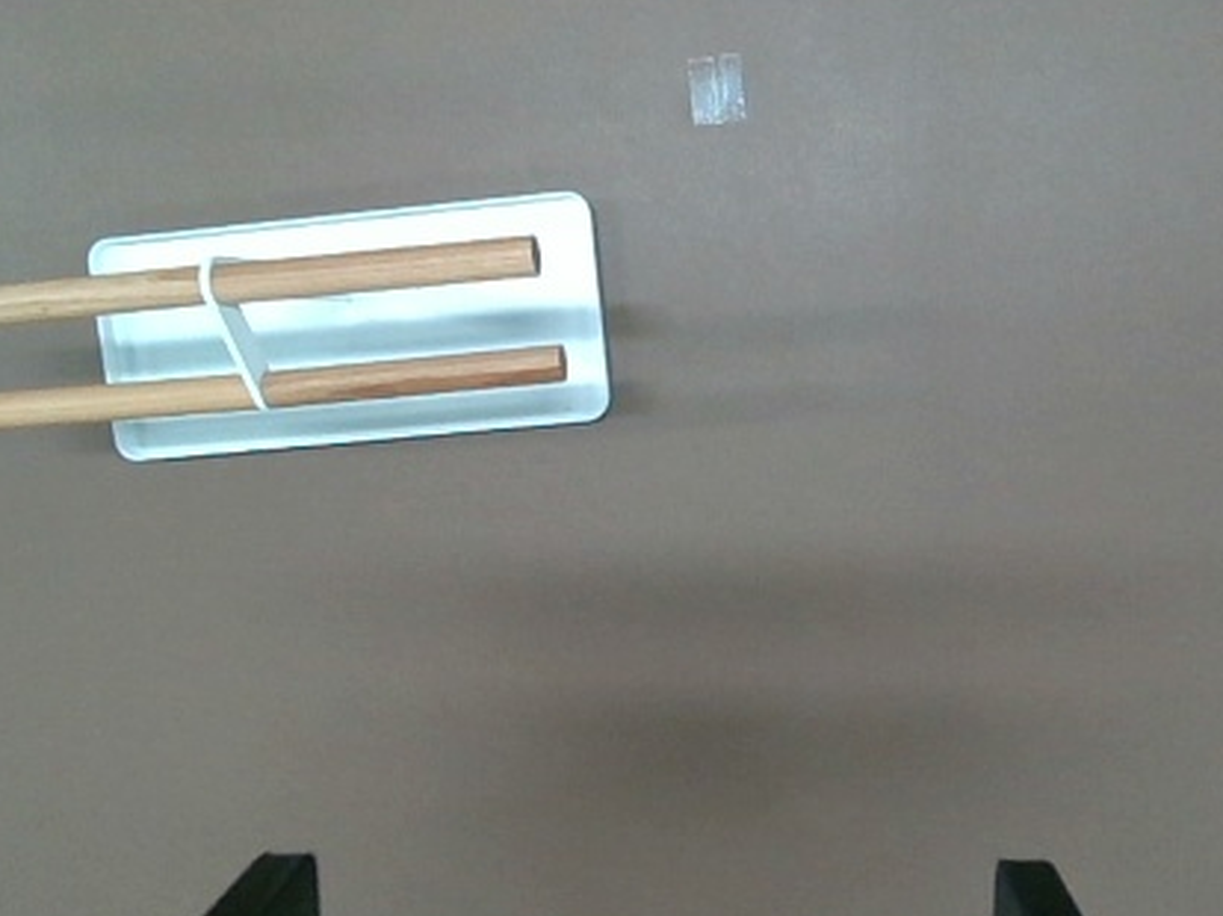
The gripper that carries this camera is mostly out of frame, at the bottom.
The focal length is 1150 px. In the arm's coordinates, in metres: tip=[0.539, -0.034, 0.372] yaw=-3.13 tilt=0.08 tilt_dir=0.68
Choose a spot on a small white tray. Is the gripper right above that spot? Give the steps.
Small white tray: pixel (550, 308)
Where the gripper would land: (762, 467)
Error right in the image ≈ -0.096 m
Error up in the image ≈ 0.076 m
Image right, in the arm's axes = (cos(yaw), sin(yaw)) = (cos(-3.13), sin(-3.13)) = (-1.000, -0.012)
Image up, in the arm's axes = (-sin(yaw), cos(yaw)) = (0.012, -1.000)
Move = error right × image right + error up × image up = -0.096 × (-1.000, -0.012) + 0.076 × (0.012, -1.000) = (0.097, -0.075) m
Target = tip + move = (0.539, -0.034) + (0.097, -0.075) = (0.636, -0.109) m
Length of the move = √(0.097² + (-0.075)²) = 0.123 m
Lined up (within 0.02 m)? 0.123 ≥ 0.02, so no
